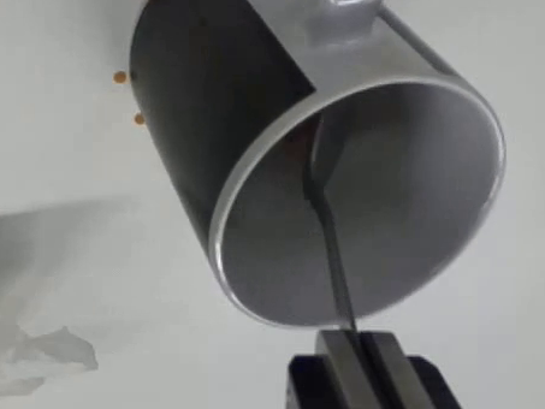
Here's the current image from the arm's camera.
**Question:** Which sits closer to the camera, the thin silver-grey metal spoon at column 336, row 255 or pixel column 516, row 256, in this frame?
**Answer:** thin silver-grey metal spoon at column 336, row 255

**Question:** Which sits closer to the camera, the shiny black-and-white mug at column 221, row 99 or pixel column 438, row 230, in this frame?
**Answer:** shiny black-and-white mug at column 221, row 99

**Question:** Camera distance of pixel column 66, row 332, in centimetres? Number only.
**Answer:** 31.1

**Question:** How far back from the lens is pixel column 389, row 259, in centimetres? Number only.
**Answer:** 26.3

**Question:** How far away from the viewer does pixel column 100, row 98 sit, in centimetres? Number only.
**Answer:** 29.1

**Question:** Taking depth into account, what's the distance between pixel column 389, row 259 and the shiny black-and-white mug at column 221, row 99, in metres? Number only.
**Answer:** 0.079

